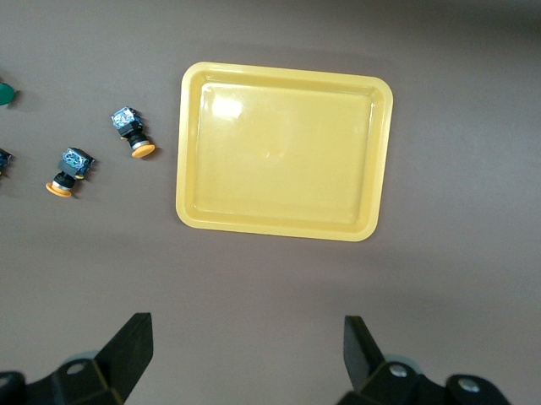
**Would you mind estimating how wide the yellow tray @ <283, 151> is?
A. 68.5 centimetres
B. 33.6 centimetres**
B.

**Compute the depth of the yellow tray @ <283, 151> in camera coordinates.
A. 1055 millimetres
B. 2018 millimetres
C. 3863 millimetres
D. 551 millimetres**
D.

